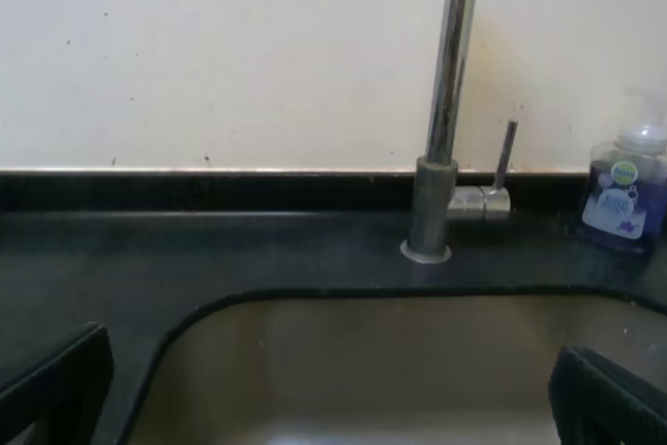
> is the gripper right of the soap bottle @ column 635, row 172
No
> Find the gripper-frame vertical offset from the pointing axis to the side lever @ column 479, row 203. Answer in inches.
The gripper's vertical error to the side lever @ column 479, row 203, expressed in its own frame, is 5.1 inches down.
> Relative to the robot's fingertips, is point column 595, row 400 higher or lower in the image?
Point column 595, row 400 is lower in the image.
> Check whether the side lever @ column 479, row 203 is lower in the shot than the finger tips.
No.
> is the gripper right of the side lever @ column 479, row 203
No
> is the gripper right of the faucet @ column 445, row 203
No
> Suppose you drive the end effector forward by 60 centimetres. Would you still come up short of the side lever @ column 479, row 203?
No
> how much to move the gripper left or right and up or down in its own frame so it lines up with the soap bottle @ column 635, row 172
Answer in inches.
The gripper should go 11.1 inches right and 4.2 inches down.
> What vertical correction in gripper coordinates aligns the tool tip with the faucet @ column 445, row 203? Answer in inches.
For the arm to point straight at the faucet @ column 445, row 203, its up/down shift in the gripper's own frame is 4.8 inches down.
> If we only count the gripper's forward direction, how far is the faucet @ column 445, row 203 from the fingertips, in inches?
11.2 inches or so.
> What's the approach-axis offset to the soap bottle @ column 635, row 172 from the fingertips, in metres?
Around 0.321 metres forward.
